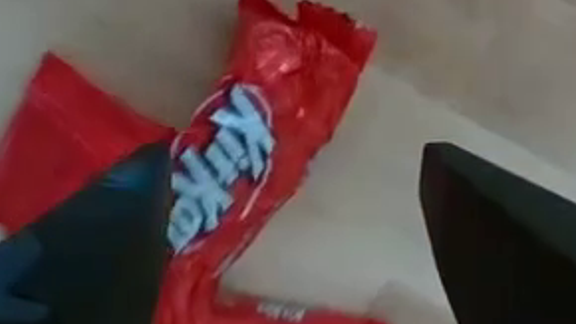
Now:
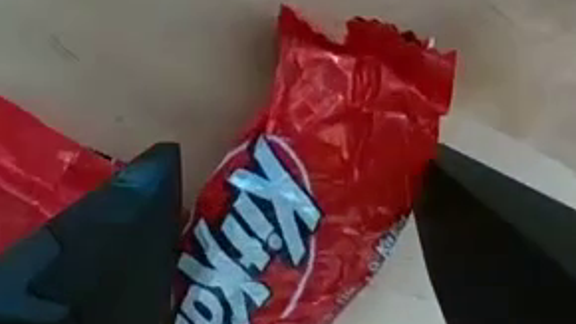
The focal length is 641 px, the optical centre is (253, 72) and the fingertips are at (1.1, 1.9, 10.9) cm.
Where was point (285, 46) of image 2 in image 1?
[253, 20]
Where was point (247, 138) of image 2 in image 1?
[224, 86]
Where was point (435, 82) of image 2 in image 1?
[360, 50]
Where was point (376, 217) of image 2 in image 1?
[311, 143]
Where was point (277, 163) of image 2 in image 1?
[249, 105]
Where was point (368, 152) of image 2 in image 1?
[310, 97]
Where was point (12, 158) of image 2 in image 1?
[62, 99]
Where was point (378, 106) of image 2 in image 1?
[318, 65]
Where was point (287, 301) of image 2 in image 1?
[244, 206]
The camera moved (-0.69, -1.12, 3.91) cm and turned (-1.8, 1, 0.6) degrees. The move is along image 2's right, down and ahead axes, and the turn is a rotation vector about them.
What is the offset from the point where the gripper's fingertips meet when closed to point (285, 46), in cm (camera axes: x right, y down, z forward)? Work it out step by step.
Same point in image 1: (253, 20)
Lens distortion: small
Without the rotation = (253, 20) rotated by (1.8, -1, -0.6) degrees = (241, 0)
Parallax in y = 0 - 46 = -46 px
Pixels from centre = 0 - 72 = -72 px
Depth = (focal length * move down - pixels from centre * move ahead) / parallax = (641 * (-1.12) - (-72) * 3.91) / (-46) = (-717.92 - (-281.52)) / (-46) = -436.4 / (-46) = 9.5 cm
Right of the camera = (x - centre x) * depth / focal length = (285 - 253) * 9.5 / 641 = 0.5 cm
Down from the camera = (y - centre y) * depth / focal length = (46 - 72) * 9.5 / 641 = -0.4 cm
From the fingertips = (right, down, depth) - fingertips = (0.5, -0.4, 9.5) - (1.1, 1.9, 10.9) = (-0.6, -2.3, -1.4) cm
Between the fingers? no
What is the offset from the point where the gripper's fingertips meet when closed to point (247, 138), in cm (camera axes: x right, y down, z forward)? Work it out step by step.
Same point in image 1: (224, 86)
Lens distortion: small
Without the rotation = (224, 86) rotated by (1.8, -1, -0.6) degrees = (213, 66)
Parallax in y = 66 - 138 = -72 px
Pixels from centre = 66 - 72 = -6 px
Depth = (focal length * move down - pixels from centre * move ahead) / parallax = (641 * (-1.12) - (-6) * 3.91) / (-72) = (-717.92 - (-23.46)) / (-72) = -694.46 / (-72) = 9.6 cm
Right of the camera = (x - centre x) * depth / focal length = (247 - 253) * 9.6 / 641 = -0.1 cm
Down from the camera = (y - centre y) * depth / focal length = (138 - 72) * 9.6 / 641 = 1.0 cm
From the fingertips = (right, down, depth) - fingertips = (-0.1, 1.0, 9.6) - (1.1, 1.9, 10.9) = (-1.2, -0.9, -1.3) cm
Between the fingers? maybe
